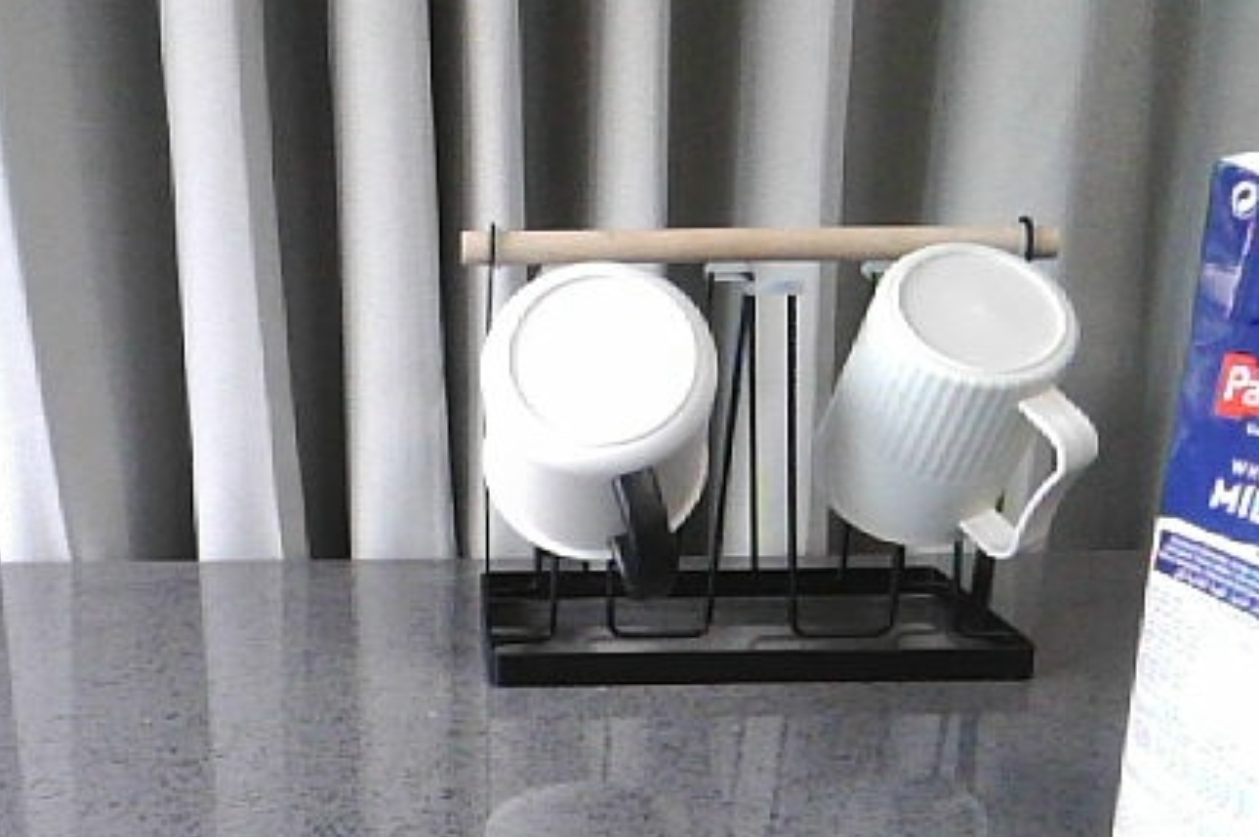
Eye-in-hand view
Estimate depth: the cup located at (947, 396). It's roughly 523 millimetres from the lens.
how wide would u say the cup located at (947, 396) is roughly 96 millimetres
